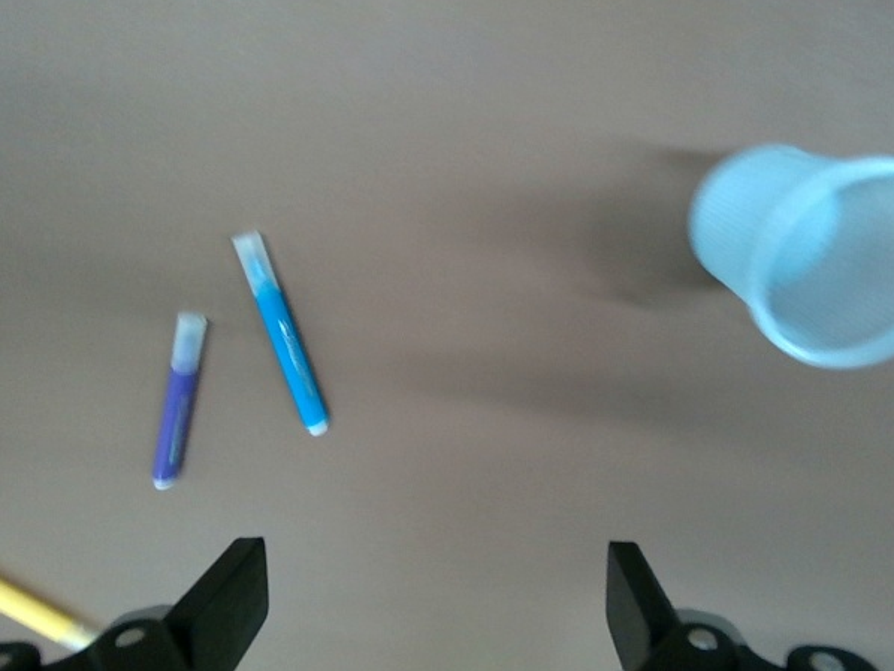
<question>The gripper needs to line up with the marker located at (250, 248); what side-to-side move does that take? Give it in cm. Reply in plain English.</question>
<answer>About 12.2 cm to the left.</answer>
<question>Distance from the jaw tips to the marker located at (250, 248) along the approach axis? Give it in cm. Reply in plain English.</question>
<answer>18.3 cm more.</answer>
<question>Please give the three-axis offset from the jaws to the blue cup. Give it in cm. Reply in plain English.</question>
<answer>It's 20.9 cm to the right, 9.4 cm up and 16.6 cm forward.</answer>
<question>Point the gripper at the marker located at (250, 248): going by the camera picture, up or down? Reply in plain English.</question>
<answer>Looks like up.</answer>
